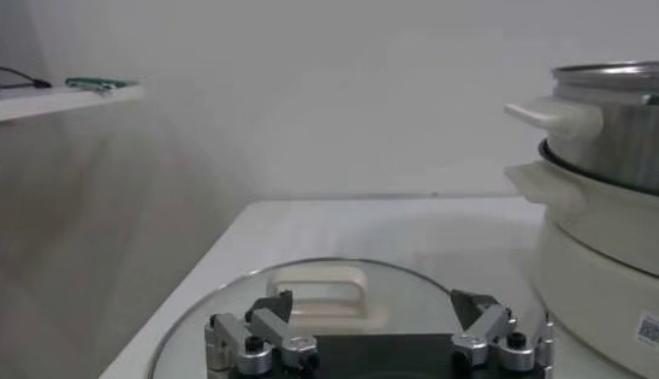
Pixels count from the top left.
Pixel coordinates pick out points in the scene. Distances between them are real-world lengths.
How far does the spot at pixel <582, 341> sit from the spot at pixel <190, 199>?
about 65 cm
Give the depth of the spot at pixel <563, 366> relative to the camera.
about 30 cm
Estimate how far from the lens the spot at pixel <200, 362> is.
about 33 cm
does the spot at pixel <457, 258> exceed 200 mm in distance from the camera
yes
